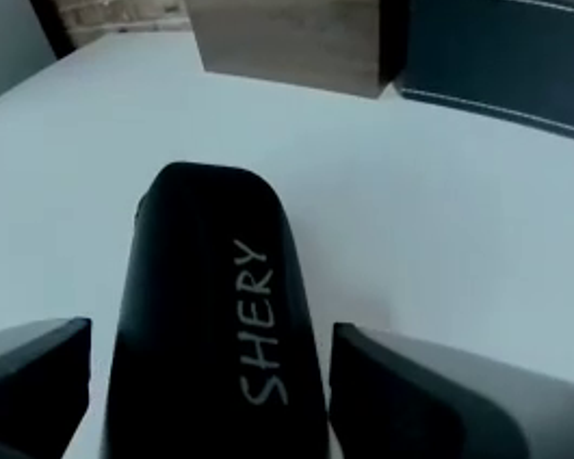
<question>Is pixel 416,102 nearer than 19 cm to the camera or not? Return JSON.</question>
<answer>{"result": false}</answer>
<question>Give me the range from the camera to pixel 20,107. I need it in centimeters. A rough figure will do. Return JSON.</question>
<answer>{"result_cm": 37}</answer>
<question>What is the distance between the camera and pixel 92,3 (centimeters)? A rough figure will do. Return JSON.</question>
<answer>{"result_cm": 52}</answer>
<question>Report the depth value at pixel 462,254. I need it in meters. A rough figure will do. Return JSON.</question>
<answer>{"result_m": 0.17}</answer>
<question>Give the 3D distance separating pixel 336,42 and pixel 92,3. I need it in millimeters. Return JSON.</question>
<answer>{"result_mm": 636}</answer>
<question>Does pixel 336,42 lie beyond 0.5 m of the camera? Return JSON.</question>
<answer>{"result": false}</answer>
